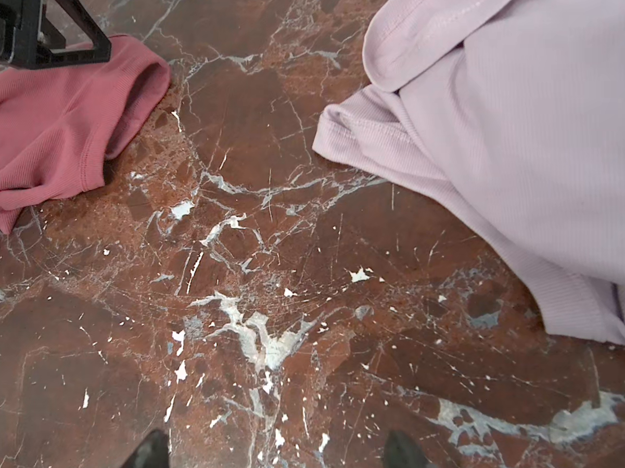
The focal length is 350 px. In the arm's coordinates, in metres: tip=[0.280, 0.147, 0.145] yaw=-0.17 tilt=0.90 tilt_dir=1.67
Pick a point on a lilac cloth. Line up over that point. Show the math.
Lilac cloth: pixel (596, 120)
Going straight down, the gripper lands at: (339, 418)
Gap right in the image ≈ 0.131 m
Gap up in the image ≈ 0.116 m
Image right, in the arm's axes = (cos(yaw), sin(yaw)) = (cos(-0.17), sin(-0.17)) = (0.986, -0.169)
Image up, in the arm's axes = (-sin(yaw), cos(yaw)) = (0.169, 0.986)
Move = gap right × image right + gap up × image up = 0.131 × (0.986, -0.169) + 0.116 × (0.169, 0.986) = (0.149, 0.092) m
Goal = tip + move = (0.280, 0.147) + (0.149, 0.092) = (0.429, 0.239) m
Length of the move = √(0.149² + 0.092²) = 0.175 m
Already lined up (within 0.02 m)? 0.175 ≥ 0.02, so no
